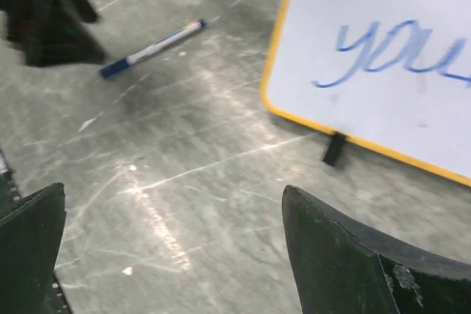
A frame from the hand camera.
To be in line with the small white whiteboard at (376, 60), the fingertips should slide 6.1 inches right.
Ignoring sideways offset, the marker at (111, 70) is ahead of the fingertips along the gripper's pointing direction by 11.3 inches.
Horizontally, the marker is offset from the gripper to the left.
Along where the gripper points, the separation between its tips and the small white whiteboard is 6.4 inches.
